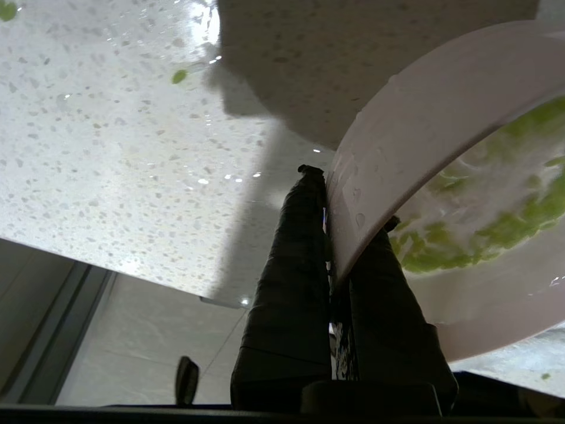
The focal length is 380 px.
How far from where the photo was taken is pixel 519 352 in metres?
0.282

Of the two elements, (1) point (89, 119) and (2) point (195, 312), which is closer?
(1) point (89, 119)

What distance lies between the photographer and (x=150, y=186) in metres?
0.207

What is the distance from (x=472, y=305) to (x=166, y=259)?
0.569 feet

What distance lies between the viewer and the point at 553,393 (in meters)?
0.360

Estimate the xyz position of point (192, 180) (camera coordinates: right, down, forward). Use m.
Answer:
(-0.048, -0.017, 0.206)

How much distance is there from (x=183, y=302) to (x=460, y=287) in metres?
1.534

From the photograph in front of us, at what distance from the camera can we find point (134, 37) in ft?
0.529

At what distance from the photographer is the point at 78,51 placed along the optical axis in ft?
0.538

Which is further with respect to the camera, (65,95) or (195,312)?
(195,312)

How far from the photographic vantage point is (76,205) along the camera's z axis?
0.696 ft

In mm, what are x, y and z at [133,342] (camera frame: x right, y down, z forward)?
(-695, 606, 1775)

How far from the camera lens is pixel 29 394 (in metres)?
0.800

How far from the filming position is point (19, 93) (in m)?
0.174

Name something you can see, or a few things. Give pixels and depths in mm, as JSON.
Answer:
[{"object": "speckled counter", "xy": [60, 136], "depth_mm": 187}]

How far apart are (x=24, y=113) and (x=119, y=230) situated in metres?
0.076

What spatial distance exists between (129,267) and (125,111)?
10.5cm
